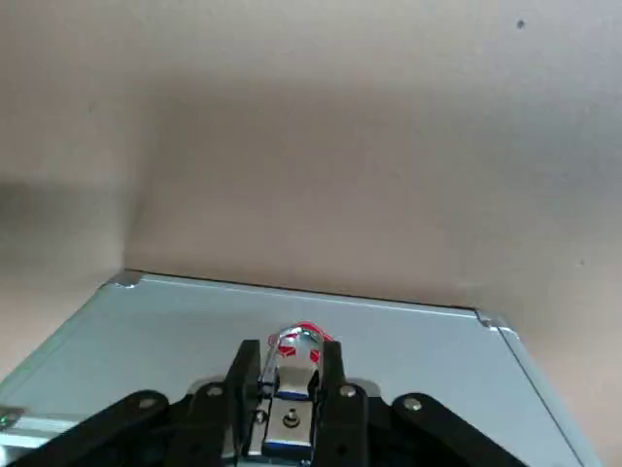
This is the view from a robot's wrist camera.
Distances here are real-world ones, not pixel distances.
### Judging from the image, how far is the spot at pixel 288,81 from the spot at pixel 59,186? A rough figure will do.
Roughly 15cm.

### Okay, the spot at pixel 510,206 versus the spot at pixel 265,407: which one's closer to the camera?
The spot at pixel 265,407.

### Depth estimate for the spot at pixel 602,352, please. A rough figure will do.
Roughly 25cm.

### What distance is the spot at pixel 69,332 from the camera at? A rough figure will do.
Roughly 18cm.

